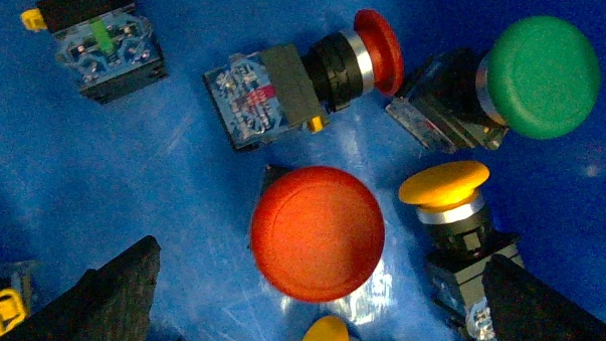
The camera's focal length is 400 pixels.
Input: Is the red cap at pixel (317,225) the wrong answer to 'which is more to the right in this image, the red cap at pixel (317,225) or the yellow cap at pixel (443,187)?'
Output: yes
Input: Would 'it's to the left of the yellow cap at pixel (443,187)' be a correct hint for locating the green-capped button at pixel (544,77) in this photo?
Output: no
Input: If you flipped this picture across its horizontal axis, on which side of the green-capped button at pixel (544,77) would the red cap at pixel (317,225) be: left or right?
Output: left
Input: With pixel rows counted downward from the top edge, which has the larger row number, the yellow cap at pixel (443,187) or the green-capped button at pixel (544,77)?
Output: the yellow cap
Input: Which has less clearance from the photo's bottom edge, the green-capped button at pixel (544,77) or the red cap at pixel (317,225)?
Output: the red cap
